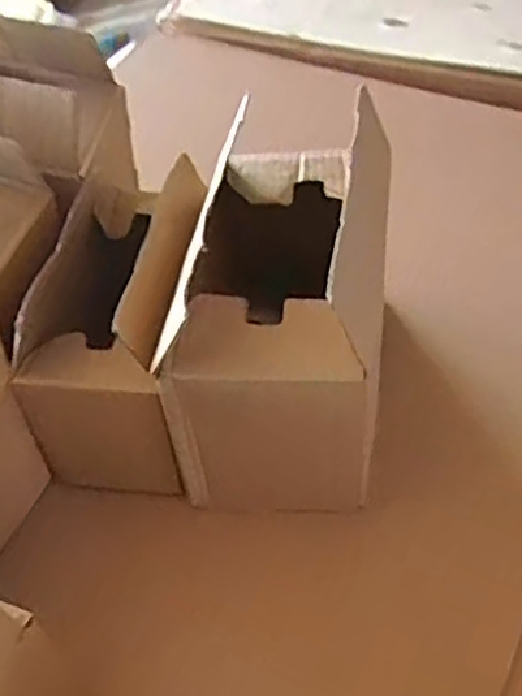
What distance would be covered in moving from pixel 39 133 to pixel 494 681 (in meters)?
0.59

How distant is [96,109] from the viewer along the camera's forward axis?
702 mm

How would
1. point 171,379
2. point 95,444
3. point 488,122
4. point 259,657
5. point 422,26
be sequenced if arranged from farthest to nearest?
1. point 422,26
2. point 488,122
3. point 259,657
4. point 95,444
5. point 171,379

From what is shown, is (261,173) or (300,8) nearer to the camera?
(261,173)

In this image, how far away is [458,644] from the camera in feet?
2.23

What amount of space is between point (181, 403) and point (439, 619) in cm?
34.4

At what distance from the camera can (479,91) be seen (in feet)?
3.21

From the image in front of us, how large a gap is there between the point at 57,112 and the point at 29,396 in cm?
21.8

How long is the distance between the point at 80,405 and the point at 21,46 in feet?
1.14

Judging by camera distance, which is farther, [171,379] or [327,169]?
[327,169]

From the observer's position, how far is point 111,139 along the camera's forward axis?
721 millimetres

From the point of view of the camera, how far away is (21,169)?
1.893 ft

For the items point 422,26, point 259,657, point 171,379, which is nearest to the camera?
point 171,379

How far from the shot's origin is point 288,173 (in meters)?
0.59

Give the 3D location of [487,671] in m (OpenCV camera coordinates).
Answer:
(0.197, 0.283, 0.673)

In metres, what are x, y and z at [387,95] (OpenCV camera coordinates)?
(0.146, -0.291, 0.916)

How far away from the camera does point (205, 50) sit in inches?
42.45

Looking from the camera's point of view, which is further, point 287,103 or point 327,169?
point 287,103

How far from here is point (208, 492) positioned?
0.57 meters

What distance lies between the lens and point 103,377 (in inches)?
20.33

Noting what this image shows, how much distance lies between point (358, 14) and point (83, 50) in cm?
56.9

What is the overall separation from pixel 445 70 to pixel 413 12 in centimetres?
14.7

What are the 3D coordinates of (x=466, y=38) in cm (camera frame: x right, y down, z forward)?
(25.4, -38.3, 98.4)
